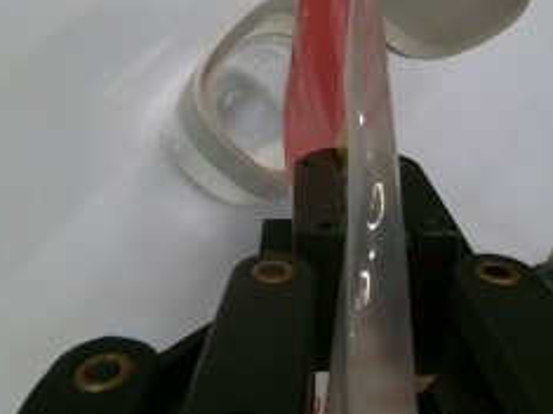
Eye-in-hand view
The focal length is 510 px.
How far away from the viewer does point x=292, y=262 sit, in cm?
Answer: Approximately 8.0 cm.
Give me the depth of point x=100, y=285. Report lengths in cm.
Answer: Approximately 27.5 cm.
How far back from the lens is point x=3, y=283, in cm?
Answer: Approximately 26.0 cm.
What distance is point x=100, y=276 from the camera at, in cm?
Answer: Approximately 27.5 cm.
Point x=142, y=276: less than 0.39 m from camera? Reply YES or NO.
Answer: YES.
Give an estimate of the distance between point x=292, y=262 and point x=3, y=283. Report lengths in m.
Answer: Approximately 0.229 m.
